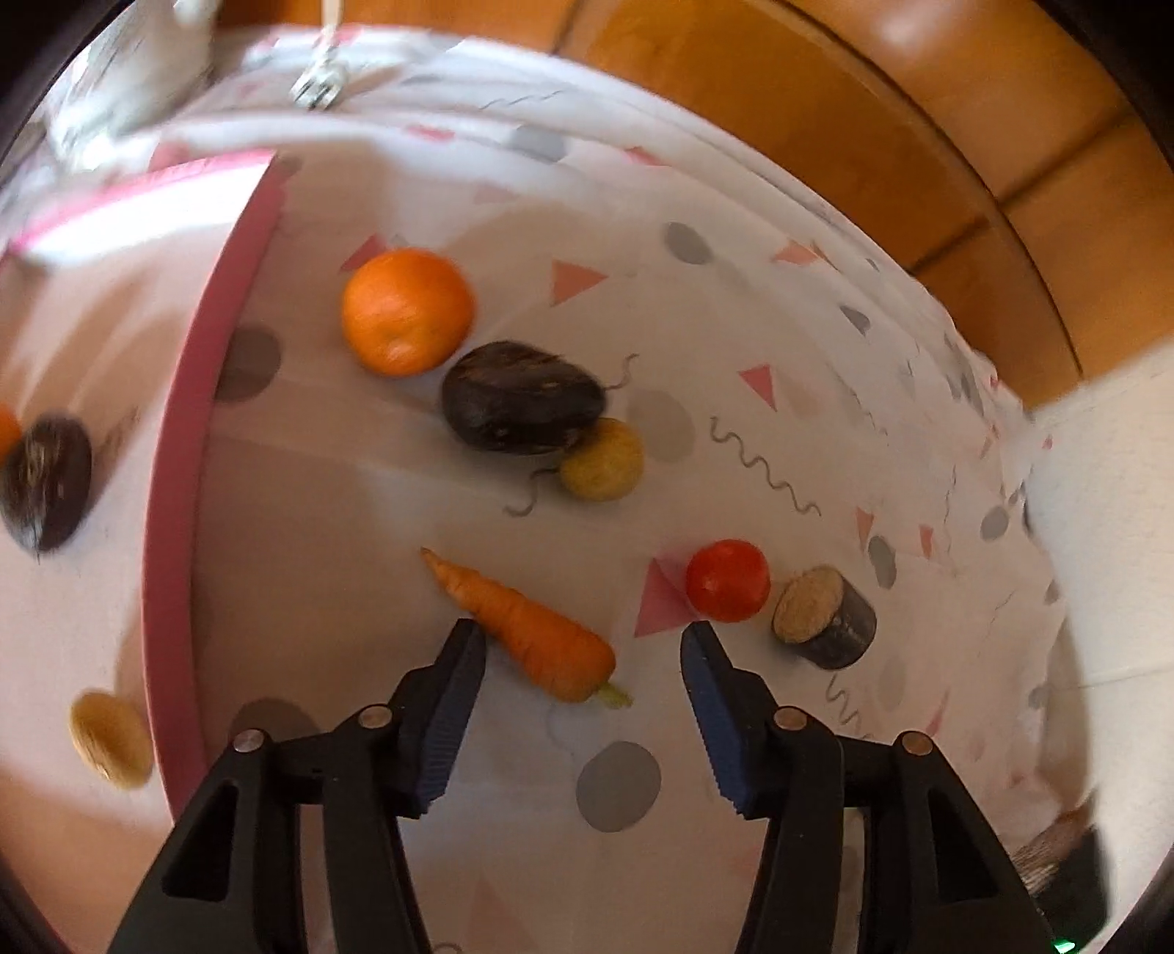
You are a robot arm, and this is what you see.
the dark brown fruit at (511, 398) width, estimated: 0.05 m
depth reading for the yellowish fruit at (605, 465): 0.13 m
